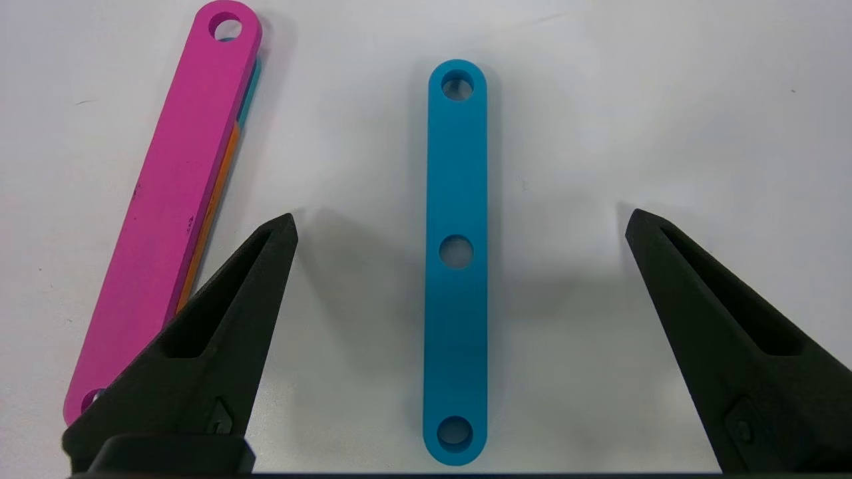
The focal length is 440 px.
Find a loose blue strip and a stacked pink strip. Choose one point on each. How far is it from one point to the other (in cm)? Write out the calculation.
Loose blue strip: pixel (456, 319), depth ≈ 12.4 cm
Stacked pink strip: pixel (172, 205), depth ≈ 12.4 cm
Difference in the image plane ≈ 8.8 cm
Depth difference = 12.4 − 12.4 = 0.0 cm
Distance = √(difference in the image plane² + depth difference²) = √(8.8² + 0.0²) = 8.8 cm
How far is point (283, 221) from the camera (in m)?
0.119
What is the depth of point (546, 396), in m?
0.131
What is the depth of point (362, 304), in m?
0.134
